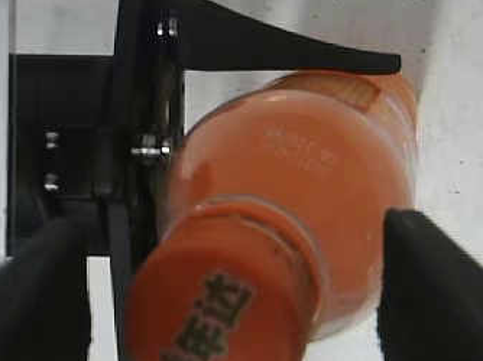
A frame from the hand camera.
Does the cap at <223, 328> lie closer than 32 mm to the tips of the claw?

yes

